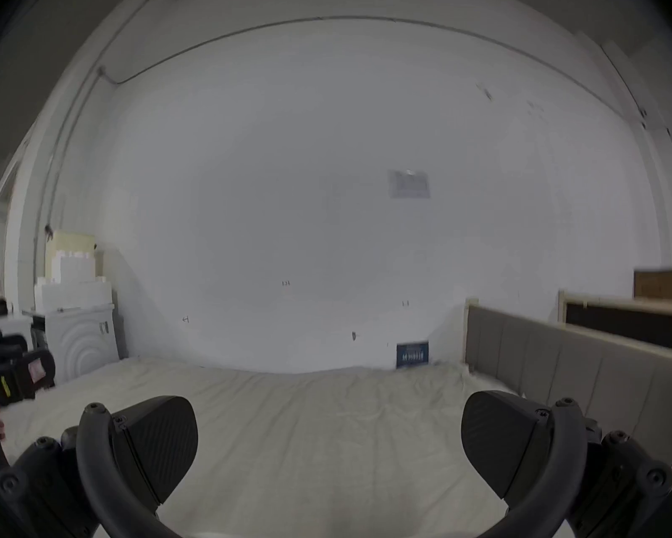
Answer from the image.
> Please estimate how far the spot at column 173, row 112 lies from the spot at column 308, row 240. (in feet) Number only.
4.9
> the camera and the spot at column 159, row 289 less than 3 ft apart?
No.
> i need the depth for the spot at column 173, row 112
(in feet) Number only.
4.1
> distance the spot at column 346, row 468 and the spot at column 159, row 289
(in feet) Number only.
4.6
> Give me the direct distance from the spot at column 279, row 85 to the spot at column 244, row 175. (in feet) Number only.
2.3
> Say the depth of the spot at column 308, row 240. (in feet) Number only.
4.0
